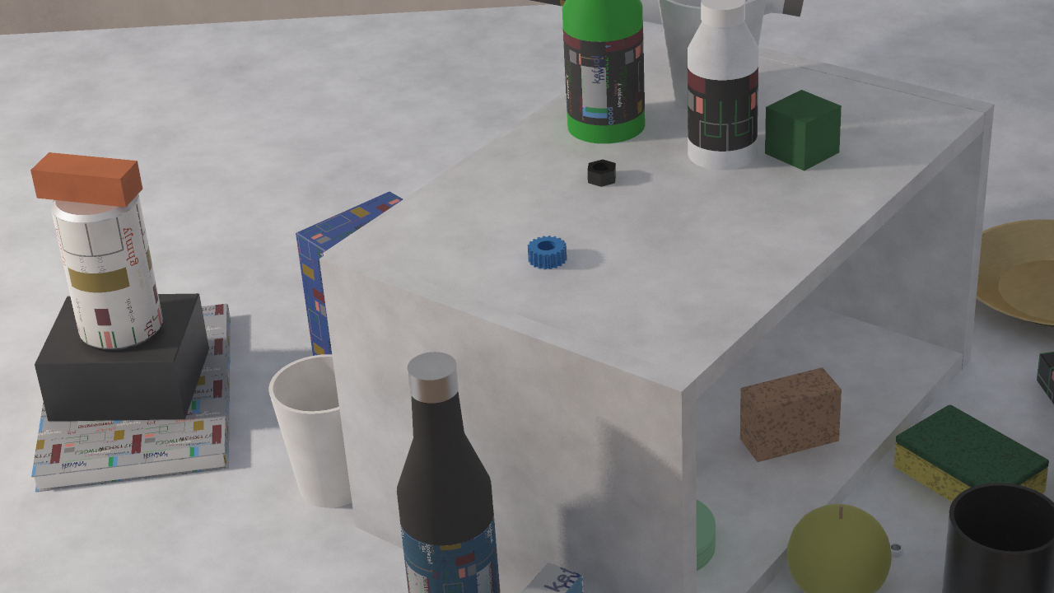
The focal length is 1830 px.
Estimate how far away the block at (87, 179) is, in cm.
136.4
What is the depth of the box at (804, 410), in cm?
133.3
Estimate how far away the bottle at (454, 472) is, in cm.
114.1
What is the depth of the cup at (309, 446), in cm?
136.9
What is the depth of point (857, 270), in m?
1.486
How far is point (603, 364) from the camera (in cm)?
110.0
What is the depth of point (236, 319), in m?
1.589
